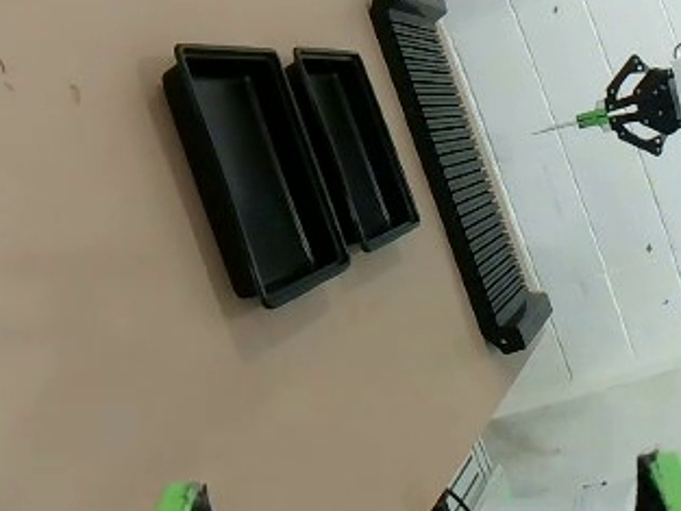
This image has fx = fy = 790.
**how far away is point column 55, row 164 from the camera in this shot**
It's about 0.427 m away.

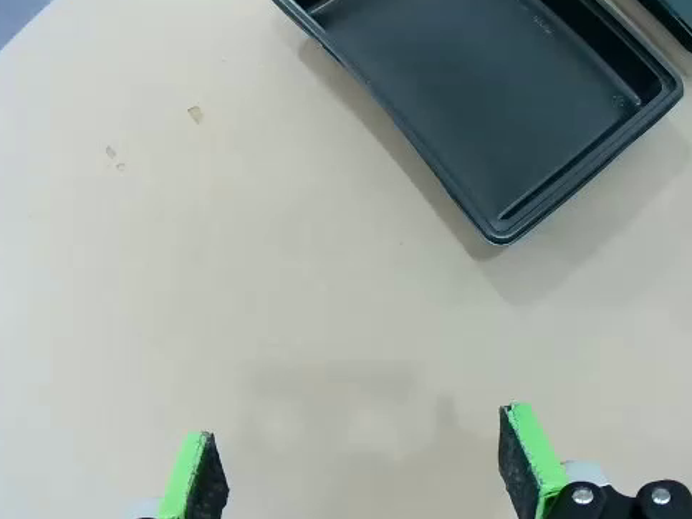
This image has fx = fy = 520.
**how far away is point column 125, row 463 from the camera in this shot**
It's about 0.252 m away.

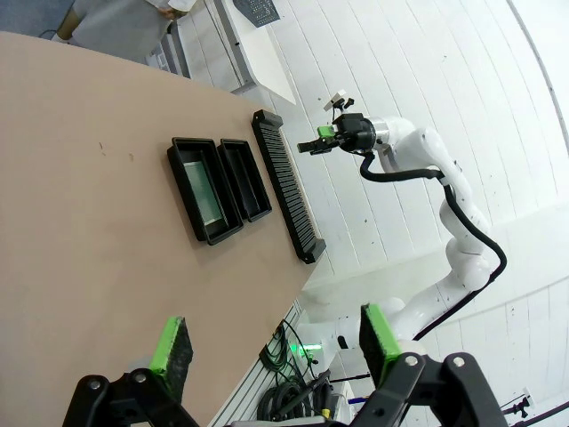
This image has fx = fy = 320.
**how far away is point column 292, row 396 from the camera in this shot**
It's about 0.876 m away.

